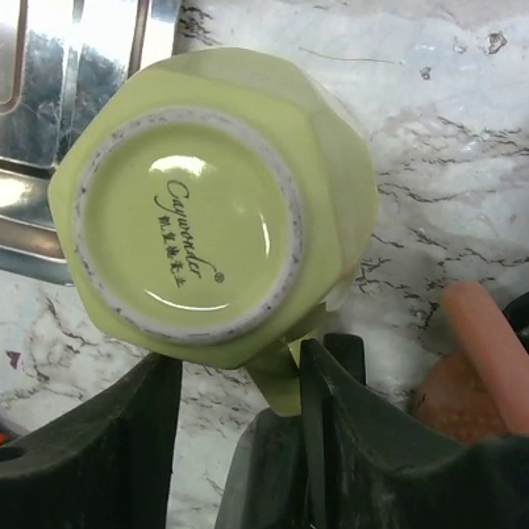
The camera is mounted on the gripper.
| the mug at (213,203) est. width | 2.5 inches |
